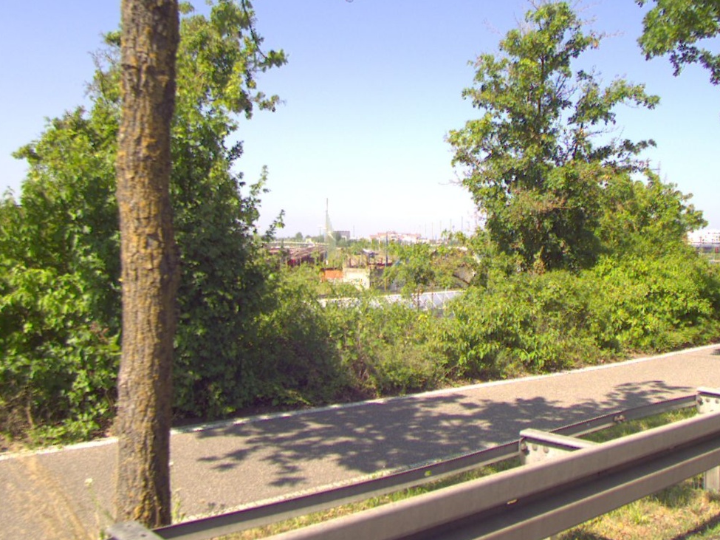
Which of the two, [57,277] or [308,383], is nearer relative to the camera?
[57,277]

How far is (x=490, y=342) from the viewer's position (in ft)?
32.0

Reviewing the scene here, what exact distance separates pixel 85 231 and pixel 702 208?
1704 cm

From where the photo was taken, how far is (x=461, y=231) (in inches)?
602

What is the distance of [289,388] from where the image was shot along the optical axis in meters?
6.81

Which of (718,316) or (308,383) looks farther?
(718,316)

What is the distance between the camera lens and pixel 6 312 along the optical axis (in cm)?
608

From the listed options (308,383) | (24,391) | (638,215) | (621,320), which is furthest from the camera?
(638,215)

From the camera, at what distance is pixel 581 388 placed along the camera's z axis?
335 inches

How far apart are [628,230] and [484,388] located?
1229cm

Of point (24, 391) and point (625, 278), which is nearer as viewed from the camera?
point (24, 391)

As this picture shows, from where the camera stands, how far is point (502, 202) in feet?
48.4

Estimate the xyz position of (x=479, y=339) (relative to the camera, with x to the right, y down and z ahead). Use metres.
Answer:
(1.46, 0.81, 8.90)

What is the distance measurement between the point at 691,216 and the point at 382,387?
14242mm

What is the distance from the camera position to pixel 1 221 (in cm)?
588

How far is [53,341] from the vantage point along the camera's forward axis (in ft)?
19.0

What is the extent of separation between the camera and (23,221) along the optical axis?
5728 mm

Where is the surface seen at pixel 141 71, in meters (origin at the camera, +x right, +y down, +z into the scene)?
(-0.75, -0.66, 2.53)

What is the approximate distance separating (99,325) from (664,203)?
56.6 ft

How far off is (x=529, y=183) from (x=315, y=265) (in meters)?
7.20

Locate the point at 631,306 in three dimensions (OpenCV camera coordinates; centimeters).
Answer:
(453, 59, 1222)

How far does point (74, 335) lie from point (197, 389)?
115 cm

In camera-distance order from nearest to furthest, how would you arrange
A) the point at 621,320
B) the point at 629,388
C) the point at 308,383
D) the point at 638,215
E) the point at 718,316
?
the point at 308,383 < the point at 629,388 < the point at 621,320 < the point at 718,316 < the point at 638,215
